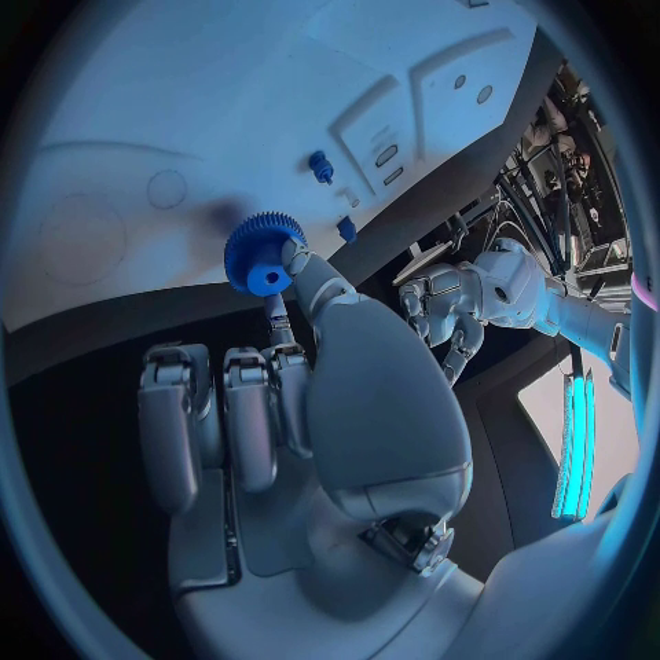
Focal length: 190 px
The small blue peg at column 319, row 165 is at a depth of 11.3 centimeters.
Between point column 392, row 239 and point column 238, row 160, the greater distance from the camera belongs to point column 392, row 239.
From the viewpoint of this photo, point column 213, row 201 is 9.9 centimeters away.
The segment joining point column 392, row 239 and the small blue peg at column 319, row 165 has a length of 34.9 centimeters.
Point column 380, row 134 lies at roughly 10.7 centimeters from the camera.
